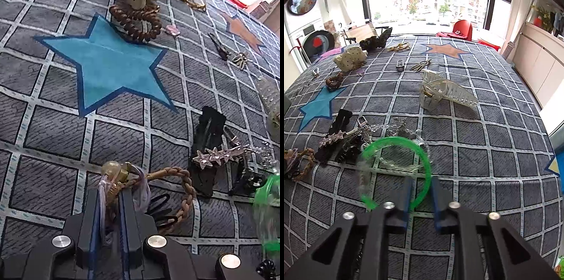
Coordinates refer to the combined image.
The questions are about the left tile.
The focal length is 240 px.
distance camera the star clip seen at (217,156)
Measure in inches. 7.4 inches
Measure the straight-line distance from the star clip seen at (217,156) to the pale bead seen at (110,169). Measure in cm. 9.8 centimeters
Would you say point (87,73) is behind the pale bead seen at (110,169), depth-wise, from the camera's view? yes
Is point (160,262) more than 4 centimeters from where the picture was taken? yes
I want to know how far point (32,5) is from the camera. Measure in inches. 7.7 inches
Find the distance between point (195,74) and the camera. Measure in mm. 247 millimeters
